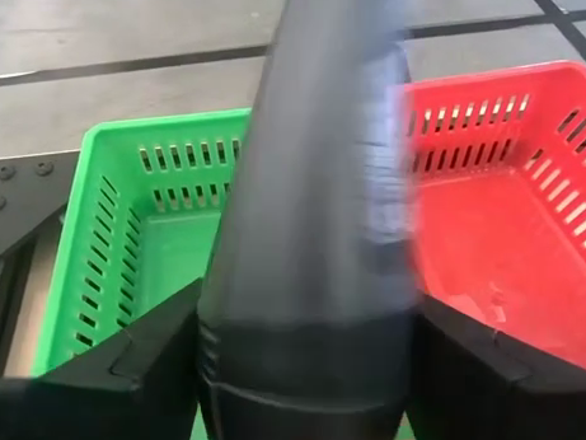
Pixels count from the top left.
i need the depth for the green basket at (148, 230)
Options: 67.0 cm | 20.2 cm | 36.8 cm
20.2 cm
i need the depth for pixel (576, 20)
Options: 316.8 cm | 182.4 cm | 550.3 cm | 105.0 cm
182.4 cm
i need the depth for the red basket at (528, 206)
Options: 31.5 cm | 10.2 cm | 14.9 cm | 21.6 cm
21.6 cm
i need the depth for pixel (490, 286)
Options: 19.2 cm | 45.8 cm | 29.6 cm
19.2 cm
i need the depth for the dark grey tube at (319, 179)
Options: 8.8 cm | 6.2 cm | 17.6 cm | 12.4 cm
6.2 cm
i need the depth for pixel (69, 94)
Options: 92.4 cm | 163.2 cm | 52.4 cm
163.2 cm
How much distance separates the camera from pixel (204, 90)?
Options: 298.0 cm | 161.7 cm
161.7 cm
